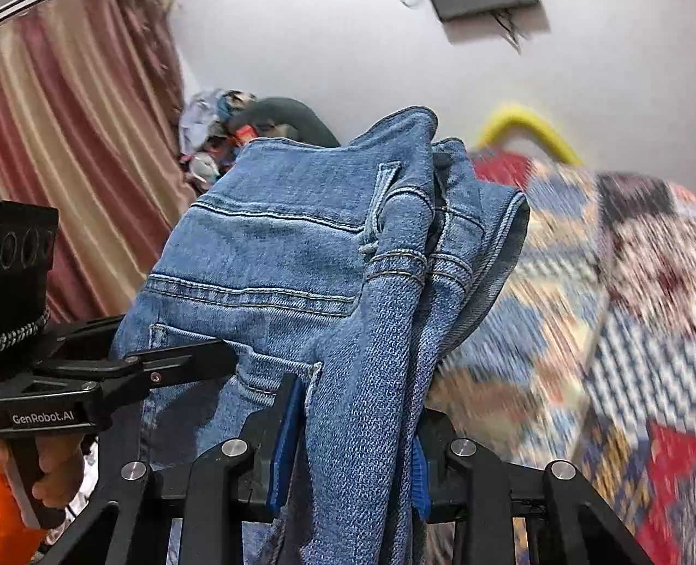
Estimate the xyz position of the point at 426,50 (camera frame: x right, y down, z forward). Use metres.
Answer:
(0.316, -0.949, 1.106)

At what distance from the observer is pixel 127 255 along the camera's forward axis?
1.404 metres

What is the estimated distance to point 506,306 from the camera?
1.141 feet

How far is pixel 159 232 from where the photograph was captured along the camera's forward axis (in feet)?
5.025

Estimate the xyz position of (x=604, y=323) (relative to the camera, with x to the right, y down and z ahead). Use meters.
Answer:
(0.272, 0.038, 0.280)

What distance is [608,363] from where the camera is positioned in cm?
25.7

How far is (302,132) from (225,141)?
473 mm

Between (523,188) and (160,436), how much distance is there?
64.2 cm

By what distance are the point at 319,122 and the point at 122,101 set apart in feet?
3.737

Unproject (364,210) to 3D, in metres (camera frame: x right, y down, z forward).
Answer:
(0.007, -0.029, 0.133)

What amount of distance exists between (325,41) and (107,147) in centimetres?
118.0

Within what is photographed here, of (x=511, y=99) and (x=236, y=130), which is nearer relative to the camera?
(x=511, y=99)

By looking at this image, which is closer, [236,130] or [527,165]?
[527,165]

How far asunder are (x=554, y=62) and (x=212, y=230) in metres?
1.359

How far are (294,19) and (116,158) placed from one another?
1.106m

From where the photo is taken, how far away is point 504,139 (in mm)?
1185

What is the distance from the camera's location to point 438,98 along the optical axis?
1.232 m

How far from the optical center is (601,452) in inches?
7.61

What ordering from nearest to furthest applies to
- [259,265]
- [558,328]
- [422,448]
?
[422,448] → [259,265] → [558,328]

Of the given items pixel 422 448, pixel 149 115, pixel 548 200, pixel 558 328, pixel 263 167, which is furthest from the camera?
pixel 149 115

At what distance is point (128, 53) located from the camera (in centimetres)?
130.0

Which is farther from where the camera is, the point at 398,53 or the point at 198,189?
the point at 198,189

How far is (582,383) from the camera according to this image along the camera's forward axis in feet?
0.798
